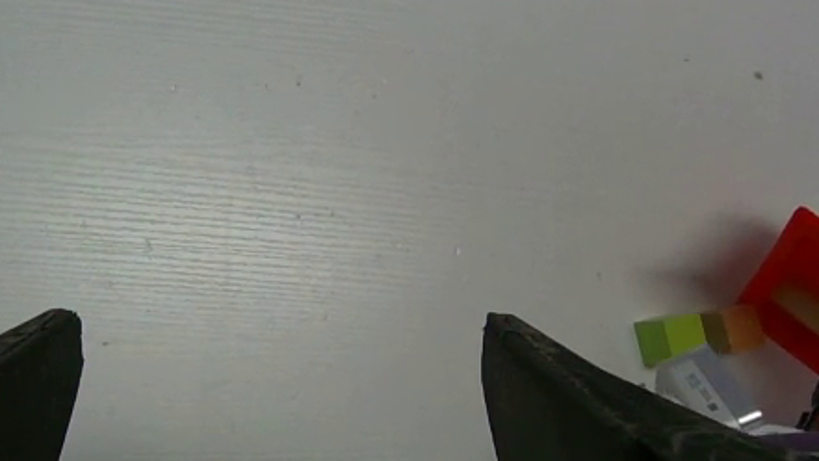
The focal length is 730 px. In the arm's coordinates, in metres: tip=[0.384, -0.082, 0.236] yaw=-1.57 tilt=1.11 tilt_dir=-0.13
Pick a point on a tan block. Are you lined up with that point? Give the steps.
Tan block: at (732, 329)
Where the gripper would land if lowered straight down: (175, 371)
Gap right in the picture ≈ 0.320 m
Gap up in the picture ≈ 0.028 m
Picture right, in the arm's axes = (cos(yaw), sin(yaw)) = (cos(-1.57), sin(-1.57)) = (0.001, -1.000)
Picture up, in the arm's axes = (-sin(yaw), cos(yaw)) = (1.000, 0.001)
Move = gap right × picture right + gap up × picture up = 0.320 × (0.001, -1.000) + 0.028 × (1.000, 0.001) = (0.028, -0.320) m
New position = tip + move = (0.384, -0.082) + (0.028, -0.320) = (0.412, -0.402) m
Length of the move = √(0.028² + (-0.320)²) = 0.321 m
Lined up (within 0.02 m)? 0.321 ≥ 0.02, so no
